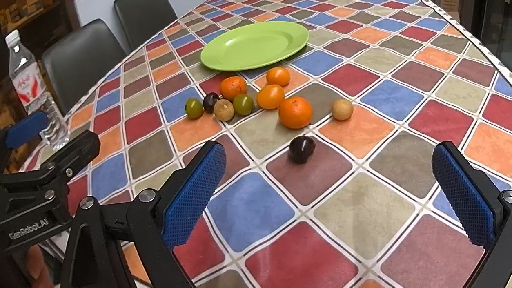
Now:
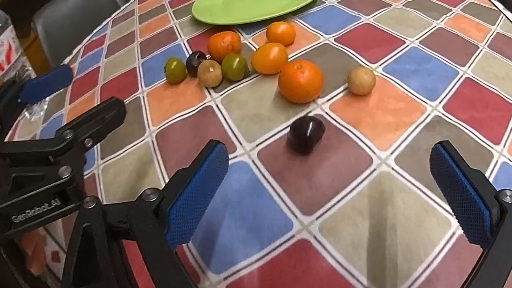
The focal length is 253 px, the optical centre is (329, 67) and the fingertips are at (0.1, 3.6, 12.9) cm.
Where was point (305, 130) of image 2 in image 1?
[300, 146]
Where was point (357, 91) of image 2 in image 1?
[339, 117]
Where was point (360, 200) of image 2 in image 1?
[343, 193]
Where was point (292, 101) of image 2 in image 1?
[290, 127]
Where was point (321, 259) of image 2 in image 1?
[316, 235]
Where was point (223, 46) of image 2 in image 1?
[233, 88]
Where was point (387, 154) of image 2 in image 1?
[363, 161]
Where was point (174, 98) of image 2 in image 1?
[194, 130]
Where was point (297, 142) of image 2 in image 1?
[295, 156]
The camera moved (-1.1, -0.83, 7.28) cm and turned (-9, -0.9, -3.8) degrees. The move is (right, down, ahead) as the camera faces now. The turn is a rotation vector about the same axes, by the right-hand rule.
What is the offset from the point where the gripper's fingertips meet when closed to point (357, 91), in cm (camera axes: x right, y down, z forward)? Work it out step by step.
Match in image 1: (339, 117)
Lens distortion: small
With the camera's turn undone = (339, 117) rotated by (9, 0.9, 3.8) degrees = (341, 77)
Shift in x = 341 - 357 = -16 px
Pixels from centre = 341 - 329 = 12 px
Depth = (focal length × move right - pixels from centre × move ahead) / shift = (253 × (-1.1) - 12 × 7.28) / (-16) = (-278.3 - 87.36) / (-16) = -365.66 / (-16) = 22.9 cm
Right of the camera = (x - centre x) × depth / focal length = (357 - 329) × 22.9 / 253 = 2.5 cm
Down from the camera = (y - centre y) × depth / focal length = (91 - 67) × 22.9 / 253 = 2.2 cm
From the fingertips = (right, down, depth) - fingertips = (2.5, 2.2, 22.9) - (0.1, 3.6, 12.9) = (2.4, -1.4, 10.0) cm
Would closing now pinch that exact spot? no
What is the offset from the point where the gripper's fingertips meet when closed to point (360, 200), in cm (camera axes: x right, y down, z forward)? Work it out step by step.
Match in image 1: (343, 193)
Lens distortion: noticeable, but triangulation still works here
With the camera's turn undone = (343, 193) rotated by (9, 0.9, 3.8) degrees = (339, 147)
Shift in y = 147 - 200 = -53 px
Pixels from centre = 147 - 67 = 80 px
Depth = (focal length × move down - pixels from centre × move ahead) / shift = (253 × (-0.83) - 80 × 7.28) / (-53) = (-209.99 - 582.4) / (-53) = -792.39 / (-53) = 15.0 cm
Right of the camera ≈ 2.1 cm
Down from the camera ≈ 8.9 cm
From the fingertips = (right, down, depth) - fingertips = (2.1, 8.9, 15.0) - (0.1, 3.6, 12.9) = (2.0, 5.3, 2.1) cm
Would closing now pinch that exact spot? no
